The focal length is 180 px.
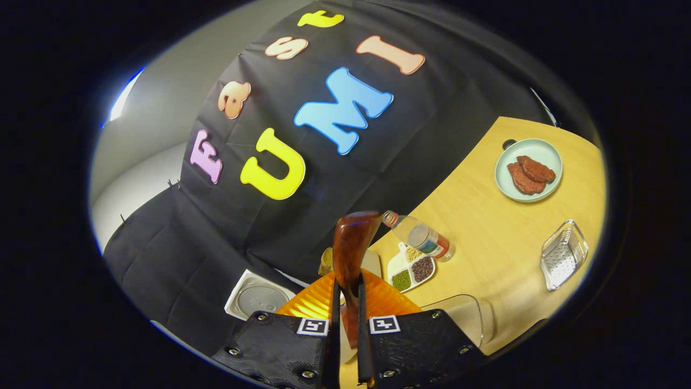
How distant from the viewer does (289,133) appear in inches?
26.67

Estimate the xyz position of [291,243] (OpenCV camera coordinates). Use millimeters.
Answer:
(-317, 300, 935)

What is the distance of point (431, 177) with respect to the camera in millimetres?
663

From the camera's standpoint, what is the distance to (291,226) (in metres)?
0.884

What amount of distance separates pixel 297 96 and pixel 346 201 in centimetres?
57.5

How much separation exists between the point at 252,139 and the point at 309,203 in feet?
1.516

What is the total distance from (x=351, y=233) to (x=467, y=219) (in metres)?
0.440

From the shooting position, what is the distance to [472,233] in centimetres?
34.4

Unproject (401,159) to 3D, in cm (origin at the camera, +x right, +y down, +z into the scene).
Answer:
(22.1, -17.2, 65.6)

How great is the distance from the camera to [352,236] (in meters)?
0.094

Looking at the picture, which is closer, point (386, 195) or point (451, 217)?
point (451, 217)

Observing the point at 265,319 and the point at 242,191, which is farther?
the point at 242,191

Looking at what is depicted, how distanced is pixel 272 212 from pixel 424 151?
2.572 ft

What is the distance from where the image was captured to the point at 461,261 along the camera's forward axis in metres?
0.327

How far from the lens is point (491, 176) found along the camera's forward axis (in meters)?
0.363

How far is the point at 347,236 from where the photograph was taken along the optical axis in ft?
0.306

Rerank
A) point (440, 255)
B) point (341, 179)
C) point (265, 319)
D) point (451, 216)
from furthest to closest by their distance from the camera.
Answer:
point (341, 179)
point (451, 216)
point (440, 255)
point (265, 319)
